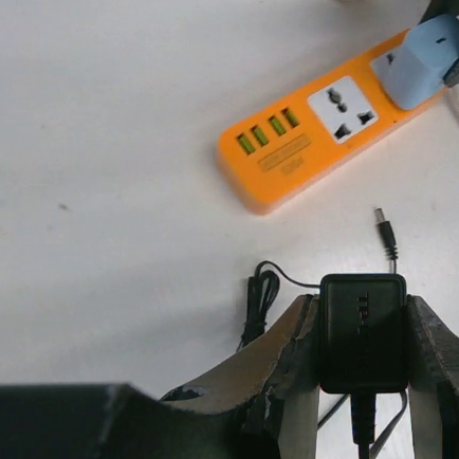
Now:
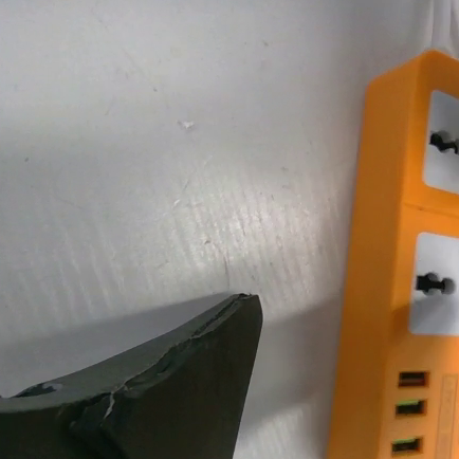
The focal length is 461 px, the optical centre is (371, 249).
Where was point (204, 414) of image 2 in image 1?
on the gripper
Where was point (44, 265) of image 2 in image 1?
[214, 177]
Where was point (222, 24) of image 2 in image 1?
[298, 74]
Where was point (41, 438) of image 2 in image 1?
on the gripper
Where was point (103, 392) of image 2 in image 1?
on the gripper
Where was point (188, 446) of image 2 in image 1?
on the gripper
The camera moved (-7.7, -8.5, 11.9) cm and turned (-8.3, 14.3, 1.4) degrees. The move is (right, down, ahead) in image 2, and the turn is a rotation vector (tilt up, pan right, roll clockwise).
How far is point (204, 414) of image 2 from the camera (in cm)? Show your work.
Same point in image 1: it moves with the camera, so can't triangulate
Depth ≈ 10.4 cm
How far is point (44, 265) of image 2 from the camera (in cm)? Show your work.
Same point in image 1: (214, 177)
Lens distortion: small
Without the rotation = (214, 177) rotated by (8.3, -14.3, -1.4) degrees = (58, 98)
Disparity in y = 98 - 265 = -167 px
Pixels from centre = 98 - 249 = -151 px
Depth = (focal length × move down - pixels from centre × move ahead) / disparity = (461 × (-8.5) - (-151) × 11.9) / (-167) = (-3918.5 - (-1796.9)) / (-167) = -2121.6 / (-167) = 12.7 cm
